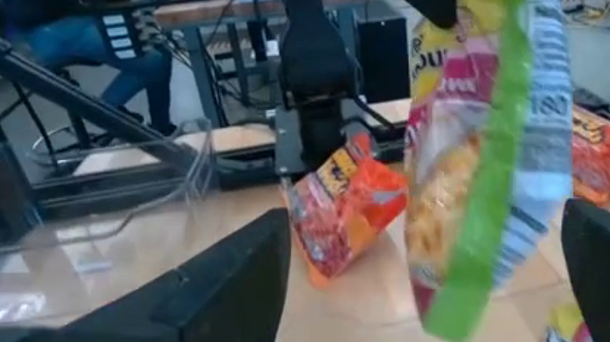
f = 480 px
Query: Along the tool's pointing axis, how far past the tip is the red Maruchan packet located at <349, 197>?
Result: 30.0 cm more.
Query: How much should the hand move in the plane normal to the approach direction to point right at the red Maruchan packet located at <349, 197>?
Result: Move the gripper 3.2 cm to the left and 13.4 cm down.
